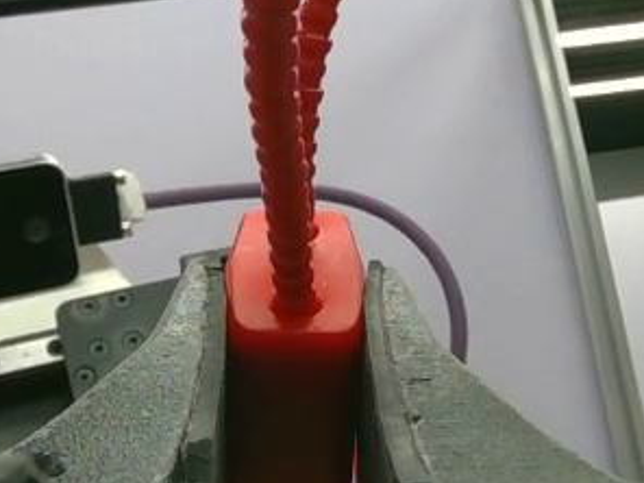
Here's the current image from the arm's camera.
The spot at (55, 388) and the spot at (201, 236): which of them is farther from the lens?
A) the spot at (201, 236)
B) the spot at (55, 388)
A)

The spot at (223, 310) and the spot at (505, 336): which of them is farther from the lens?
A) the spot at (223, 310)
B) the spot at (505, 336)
B)

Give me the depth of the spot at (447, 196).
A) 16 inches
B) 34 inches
B)

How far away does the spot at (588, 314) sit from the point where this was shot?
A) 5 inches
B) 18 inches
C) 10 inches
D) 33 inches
D)

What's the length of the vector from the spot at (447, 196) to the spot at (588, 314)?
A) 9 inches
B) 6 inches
B)

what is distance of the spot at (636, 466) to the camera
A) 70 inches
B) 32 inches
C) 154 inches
B)

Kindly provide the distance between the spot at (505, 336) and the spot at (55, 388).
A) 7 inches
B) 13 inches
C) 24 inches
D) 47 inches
C)

